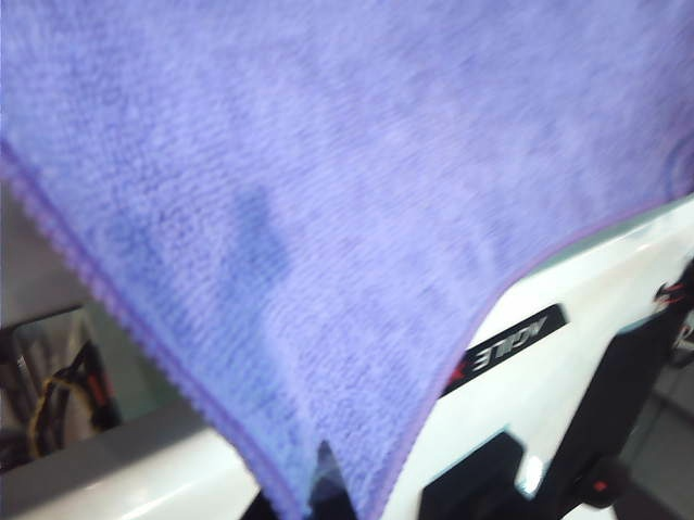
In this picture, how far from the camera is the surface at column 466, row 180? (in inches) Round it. 7 inches
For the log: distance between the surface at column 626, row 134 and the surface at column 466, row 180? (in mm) 107 millimetres
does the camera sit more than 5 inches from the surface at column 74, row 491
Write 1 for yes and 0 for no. 1
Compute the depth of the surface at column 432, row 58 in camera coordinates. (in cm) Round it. 16 centimetres
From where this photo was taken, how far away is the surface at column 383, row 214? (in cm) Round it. 16 centimetres
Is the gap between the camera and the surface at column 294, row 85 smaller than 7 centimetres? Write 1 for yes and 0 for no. 0
